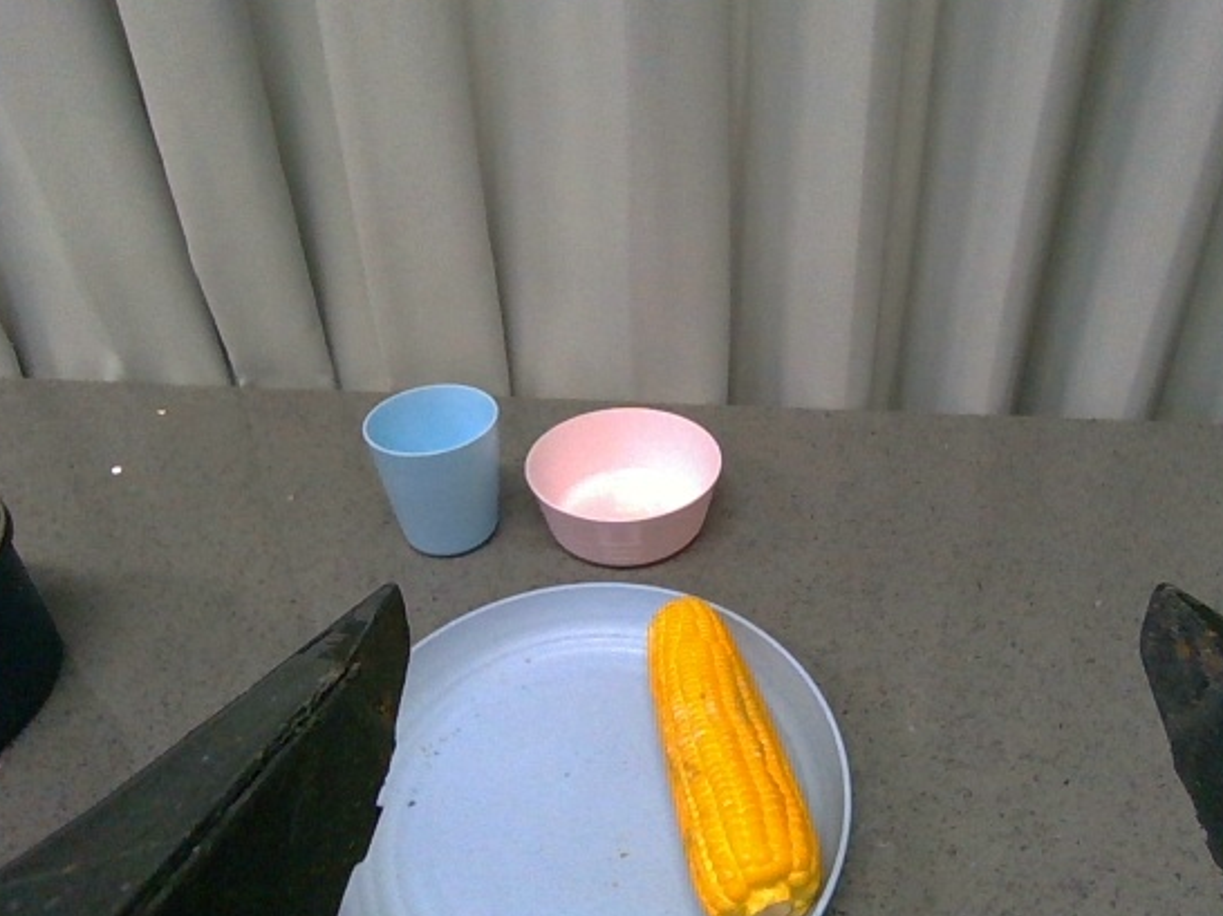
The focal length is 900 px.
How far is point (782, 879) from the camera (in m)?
0.319
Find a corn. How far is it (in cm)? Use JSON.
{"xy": [744, 823], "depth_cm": 33.3}
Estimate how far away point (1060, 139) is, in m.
0.583
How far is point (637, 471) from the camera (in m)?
0.596
